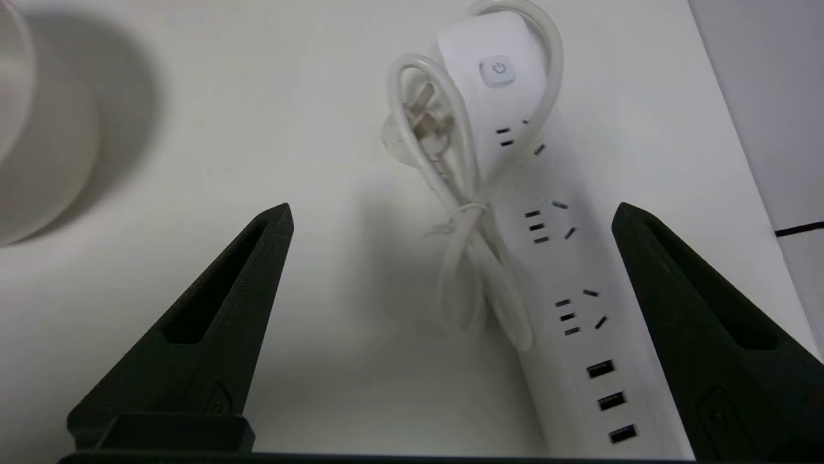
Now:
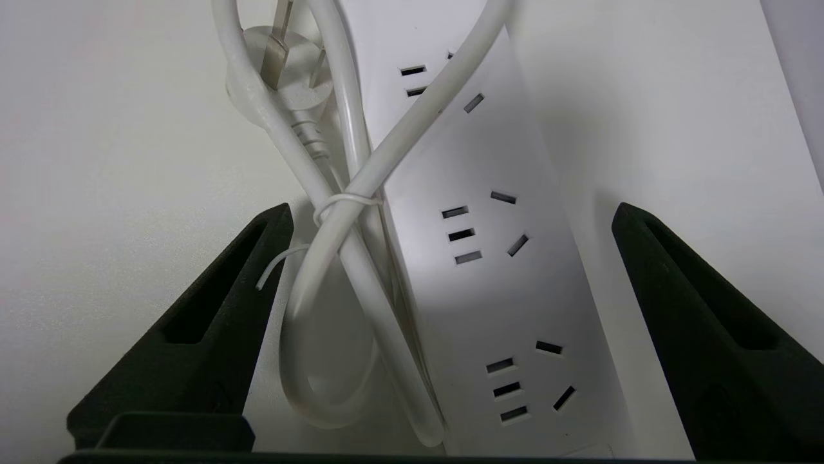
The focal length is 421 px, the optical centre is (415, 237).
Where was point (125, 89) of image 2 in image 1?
[298, 141]
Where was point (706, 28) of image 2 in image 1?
[677, 89]
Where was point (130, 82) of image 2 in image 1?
[301, 136]
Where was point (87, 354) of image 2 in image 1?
[285, 310]
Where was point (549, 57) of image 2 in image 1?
[568, 113]
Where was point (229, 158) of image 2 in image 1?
[364, 184]
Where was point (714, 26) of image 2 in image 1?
[682, 88]
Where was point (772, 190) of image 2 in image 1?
[728, 203]
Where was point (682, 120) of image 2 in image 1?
[662, 154]
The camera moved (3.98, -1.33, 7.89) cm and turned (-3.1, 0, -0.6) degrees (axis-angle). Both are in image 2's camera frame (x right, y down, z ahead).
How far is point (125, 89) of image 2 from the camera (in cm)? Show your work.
Match in image 1: (298, 141)
Lens distortion: small
Without the rotation = (298, 141) rotated by (3.1, 0, 0.6) degrees = (298, 115)
Shift in x = 298 - 125 = 173 px
Pixels from centre = 298 - 415 = -117 px
Depth = (focal length × move right - pixels from centre × move ahead) / shift = (421 × 3.98 - (-117) × 7.89) / 173 = (1675.58 - (-923.13)) / 173 = 2598.71 / 173 = 15.0 cm
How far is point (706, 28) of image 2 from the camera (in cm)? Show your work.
Match in image 1: (677, 89)
Lens distortion: small
Without the rotation = (677, 89) rotated by (3.1, 0, 0.6) degrees = (684, 66)
Shift in y = 66 - 28 = 38 px
Pixels from centre = 66 - 237 = -171 px
Depth = (focal length × move down - pixels from centre × move ahead) / shift = (421 × (-1.33) - (-171) × 7.89) / 38 = (-559.93 - (-1349.19)) / 38 = 789.26 / 38 = 20.8 cm
